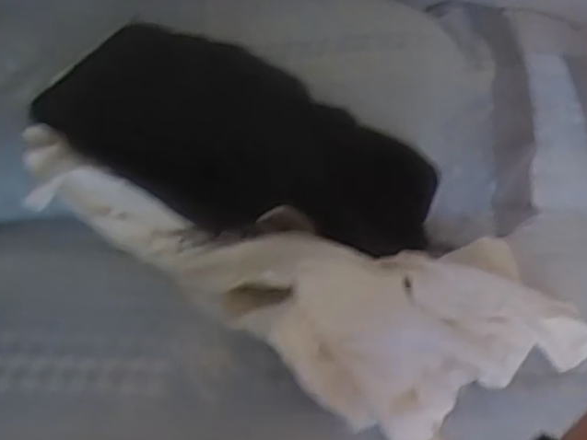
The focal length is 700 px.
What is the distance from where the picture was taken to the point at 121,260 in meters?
0.649

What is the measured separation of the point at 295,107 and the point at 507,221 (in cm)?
23.9

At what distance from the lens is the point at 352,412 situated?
20.42 inches

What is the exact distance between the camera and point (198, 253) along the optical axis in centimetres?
61.1

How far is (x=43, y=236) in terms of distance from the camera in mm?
685

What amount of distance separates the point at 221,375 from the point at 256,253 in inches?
4.16

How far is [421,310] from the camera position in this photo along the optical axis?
54.9cm

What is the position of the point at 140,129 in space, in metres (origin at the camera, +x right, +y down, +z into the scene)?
(-0.136, -0.081, 0.625)

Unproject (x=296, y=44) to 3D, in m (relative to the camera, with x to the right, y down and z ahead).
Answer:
(0.003, -0.198, 0.793)

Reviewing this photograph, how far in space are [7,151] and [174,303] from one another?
24.0cm

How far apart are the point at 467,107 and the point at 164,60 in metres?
0.322

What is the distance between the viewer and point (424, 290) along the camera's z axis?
552 mm

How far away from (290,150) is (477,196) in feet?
0.649

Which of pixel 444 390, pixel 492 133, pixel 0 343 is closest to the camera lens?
pixel 444 390

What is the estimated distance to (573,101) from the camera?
795 millimetres

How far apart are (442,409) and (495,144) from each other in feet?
1.006

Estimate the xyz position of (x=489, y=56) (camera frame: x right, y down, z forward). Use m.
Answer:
(0.230, -0.192, 0.822)

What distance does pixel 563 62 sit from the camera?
83.6 centimetres

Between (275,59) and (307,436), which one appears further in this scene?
(275,59)

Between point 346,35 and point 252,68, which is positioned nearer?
point 252,68

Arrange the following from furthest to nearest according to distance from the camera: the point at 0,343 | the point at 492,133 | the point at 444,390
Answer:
the point at 492,133
the point at 0,343
the point at 444,390

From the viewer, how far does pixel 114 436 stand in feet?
1.810

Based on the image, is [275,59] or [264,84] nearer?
[264,84]
